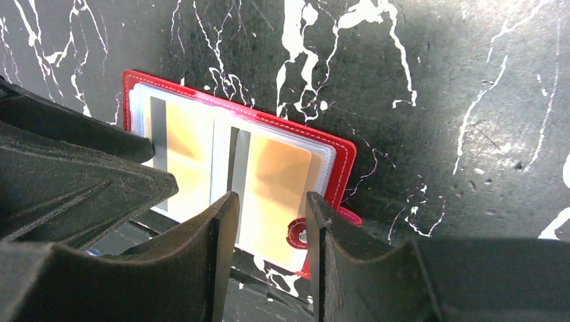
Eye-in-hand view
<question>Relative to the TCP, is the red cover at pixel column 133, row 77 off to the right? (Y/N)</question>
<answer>N</answer>
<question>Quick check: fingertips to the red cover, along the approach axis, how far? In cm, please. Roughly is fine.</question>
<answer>8 centimeters</answer>
